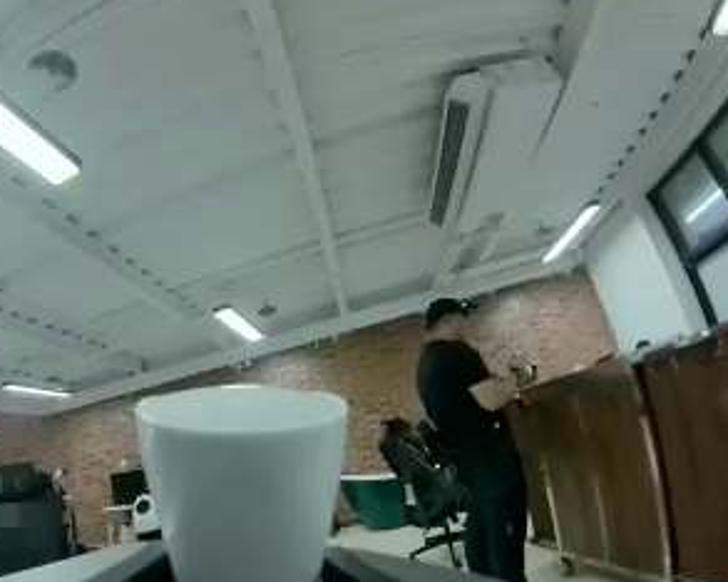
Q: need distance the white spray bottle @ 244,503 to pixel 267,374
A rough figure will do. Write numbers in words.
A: four hundred seventy-two centimetres
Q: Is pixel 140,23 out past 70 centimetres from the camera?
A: yes
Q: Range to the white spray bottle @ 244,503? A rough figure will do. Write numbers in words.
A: eight centimetres
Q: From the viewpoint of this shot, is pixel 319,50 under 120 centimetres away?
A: no
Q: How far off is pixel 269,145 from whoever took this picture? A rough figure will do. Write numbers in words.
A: two hundred twenty-four centimetres
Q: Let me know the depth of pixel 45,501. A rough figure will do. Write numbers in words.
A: one hundred five centimetres
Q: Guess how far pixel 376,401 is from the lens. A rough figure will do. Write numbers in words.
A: four hundred forty centimetres
